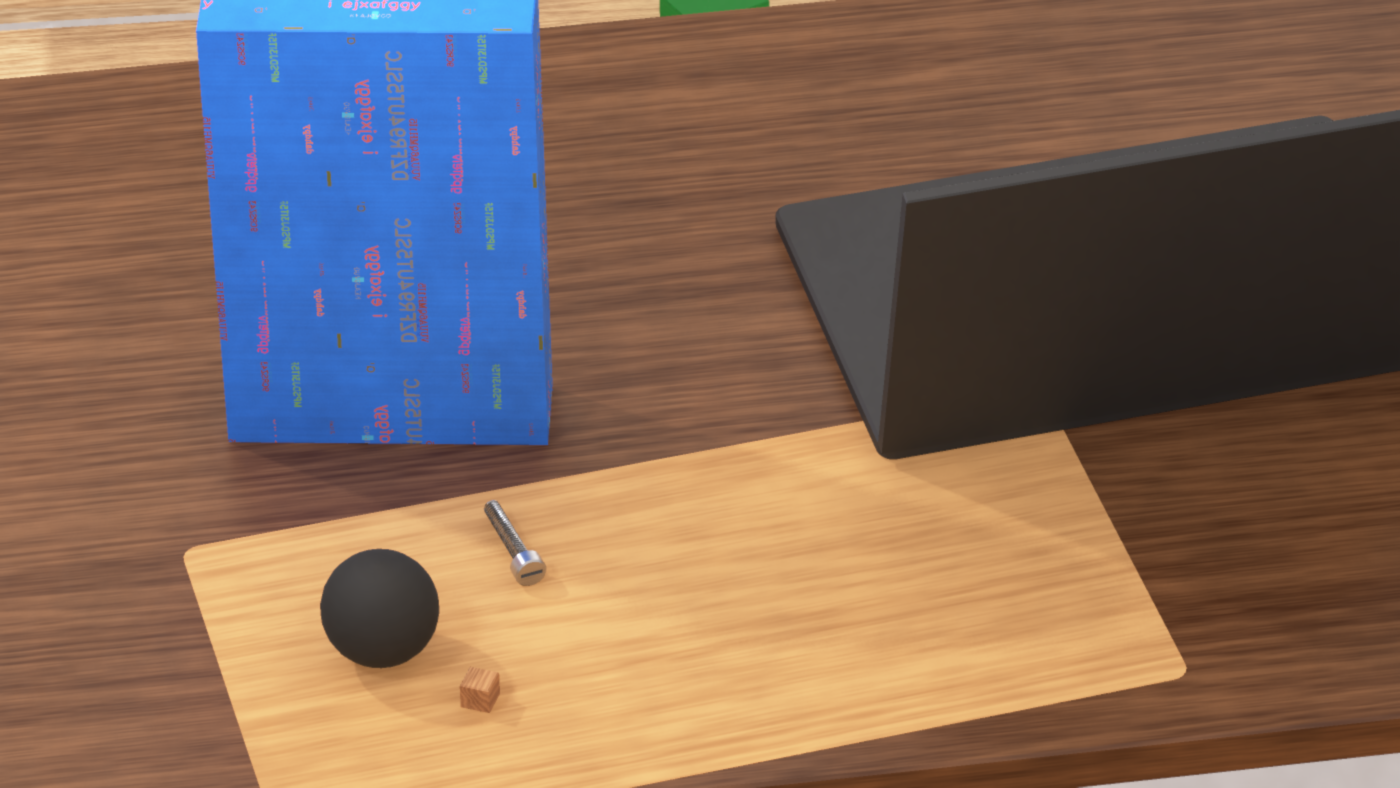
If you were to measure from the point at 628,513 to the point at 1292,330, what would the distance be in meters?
0.403

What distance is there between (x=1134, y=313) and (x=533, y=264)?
34.7cm

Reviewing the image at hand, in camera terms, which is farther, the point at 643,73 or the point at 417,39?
the point at 643,73

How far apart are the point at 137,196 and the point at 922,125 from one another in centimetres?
49.0

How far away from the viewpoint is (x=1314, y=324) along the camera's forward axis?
143.05 inches

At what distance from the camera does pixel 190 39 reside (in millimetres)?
4999

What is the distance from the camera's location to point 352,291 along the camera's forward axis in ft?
11.746

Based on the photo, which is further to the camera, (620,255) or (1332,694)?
(620,255)

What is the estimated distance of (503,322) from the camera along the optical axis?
3.591 metres

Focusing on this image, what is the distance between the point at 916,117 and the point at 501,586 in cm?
51.3

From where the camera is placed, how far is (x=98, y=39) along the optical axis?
500.1cm

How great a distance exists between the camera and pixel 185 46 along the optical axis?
4.992m

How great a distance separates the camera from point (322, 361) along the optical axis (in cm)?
361.3

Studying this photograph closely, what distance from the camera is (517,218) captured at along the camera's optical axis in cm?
354.4

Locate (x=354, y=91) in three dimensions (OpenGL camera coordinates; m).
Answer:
(-0.194, 0.170, -3.492)

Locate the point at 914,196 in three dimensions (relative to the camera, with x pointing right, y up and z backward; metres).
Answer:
(0.119, 0.110, -3.456)
